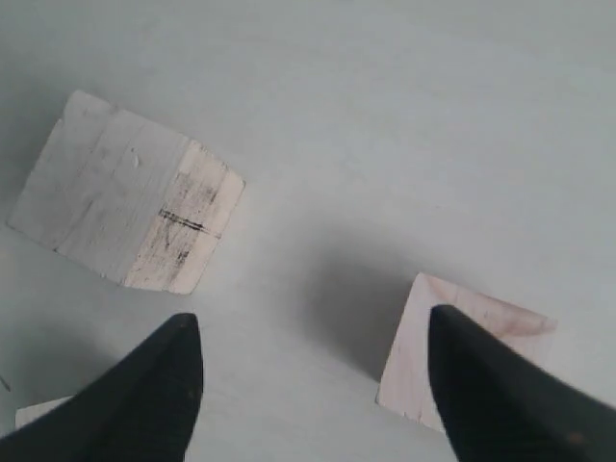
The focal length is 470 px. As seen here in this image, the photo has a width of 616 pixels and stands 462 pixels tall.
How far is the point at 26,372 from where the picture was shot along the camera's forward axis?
31.3cm

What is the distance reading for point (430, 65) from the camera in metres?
0.30

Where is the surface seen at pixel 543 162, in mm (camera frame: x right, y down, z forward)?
(137, -29, 277)

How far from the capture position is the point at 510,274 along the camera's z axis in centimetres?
26.8

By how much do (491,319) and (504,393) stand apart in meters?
0.14

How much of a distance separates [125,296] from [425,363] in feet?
0.65

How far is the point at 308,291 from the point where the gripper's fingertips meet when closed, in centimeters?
16.9

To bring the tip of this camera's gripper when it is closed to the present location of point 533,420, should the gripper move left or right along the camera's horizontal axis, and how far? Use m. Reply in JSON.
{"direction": "right", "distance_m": 0.031}

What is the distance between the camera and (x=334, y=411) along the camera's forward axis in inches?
10.67

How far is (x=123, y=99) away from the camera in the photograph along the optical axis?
34.4 cm

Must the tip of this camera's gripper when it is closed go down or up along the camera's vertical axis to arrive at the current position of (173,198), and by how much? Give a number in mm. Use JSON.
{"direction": "up", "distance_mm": 41}

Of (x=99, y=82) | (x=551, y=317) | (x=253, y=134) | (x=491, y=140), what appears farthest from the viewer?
(x=99, y=82)

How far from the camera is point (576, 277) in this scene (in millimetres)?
261

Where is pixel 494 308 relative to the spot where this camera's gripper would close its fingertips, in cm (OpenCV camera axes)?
(8.0, 0.8, 8.8)

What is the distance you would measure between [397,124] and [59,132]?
195 millimetres

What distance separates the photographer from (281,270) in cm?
29.4

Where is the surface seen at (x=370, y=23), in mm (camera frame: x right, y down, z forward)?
(42, -126, 319)

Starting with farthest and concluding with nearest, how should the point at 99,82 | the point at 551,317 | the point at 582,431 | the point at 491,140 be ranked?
the point at 99,82 > the point at 491,140 > the point at 551,317 > the point at 582,431

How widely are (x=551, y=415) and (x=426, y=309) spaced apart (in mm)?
144

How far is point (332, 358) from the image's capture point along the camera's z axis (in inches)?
10.92

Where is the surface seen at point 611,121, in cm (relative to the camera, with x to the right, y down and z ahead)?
(17.5, -5.2, 27.5)

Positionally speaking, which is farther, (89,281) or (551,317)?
(89,281)

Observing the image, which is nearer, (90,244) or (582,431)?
(582,431)

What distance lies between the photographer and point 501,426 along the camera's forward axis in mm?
80

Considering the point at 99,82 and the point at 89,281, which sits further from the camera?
the point at 99,82

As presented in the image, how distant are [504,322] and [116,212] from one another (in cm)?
18.8

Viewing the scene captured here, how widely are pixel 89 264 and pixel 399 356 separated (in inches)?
6.09
